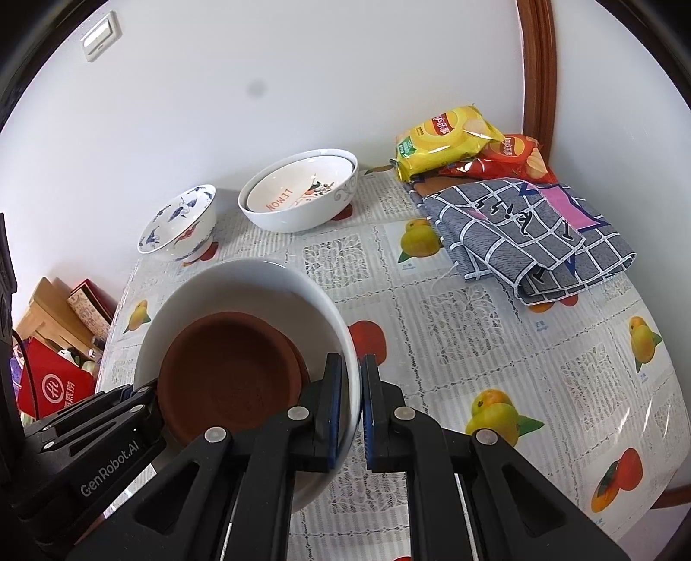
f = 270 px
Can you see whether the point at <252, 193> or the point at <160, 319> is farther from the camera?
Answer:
the point at <252, 193>
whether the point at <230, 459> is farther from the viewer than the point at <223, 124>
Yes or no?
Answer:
no
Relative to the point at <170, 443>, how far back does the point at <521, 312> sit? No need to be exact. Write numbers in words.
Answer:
fifteen centimetres
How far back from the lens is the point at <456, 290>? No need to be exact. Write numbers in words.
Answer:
twenty-eight centimetres
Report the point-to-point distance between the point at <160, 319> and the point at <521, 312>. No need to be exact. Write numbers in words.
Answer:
thirty-one centimetres
